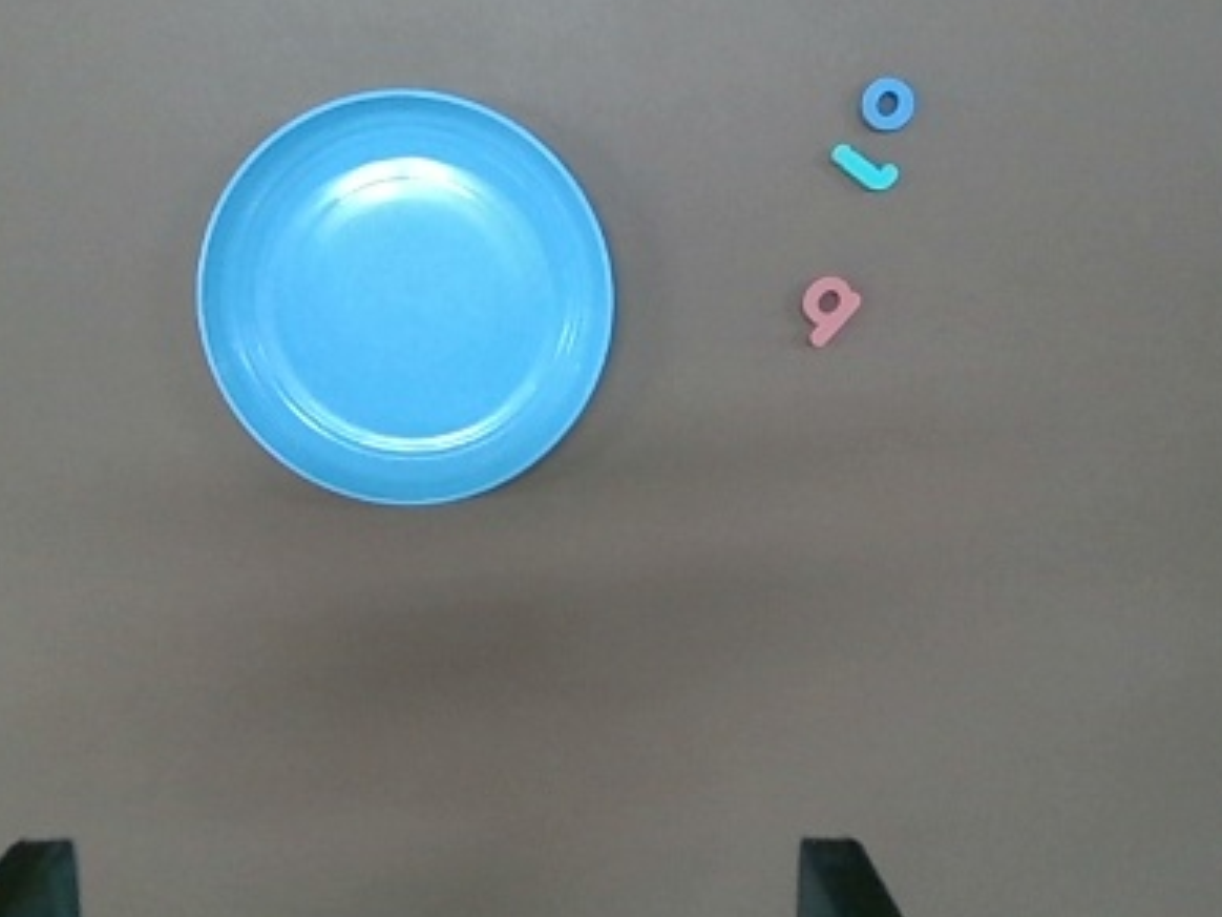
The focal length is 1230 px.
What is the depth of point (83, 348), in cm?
60.8
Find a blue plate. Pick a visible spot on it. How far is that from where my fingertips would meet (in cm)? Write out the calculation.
Where the fingertips would meet: at (443, 866), depth: about 16.4 cm
Blue plate: at (401, 278), depth: about 59.8 cm
Ahead = object depth - fingertip depth = 59.8 - 16.4 = 43.4 cm
Right of the fingertips: about -4.8 cm
Down from the fingertips: about -12.4 cm
Distance = sqrt(ahead^2 + right^2 + down^2) = sqrt(43.4^2 + (-4.8)^2 + (-12.4)^2) = 45.4 cm
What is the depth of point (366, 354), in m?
0.603
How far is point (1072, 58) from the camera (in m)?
0.582
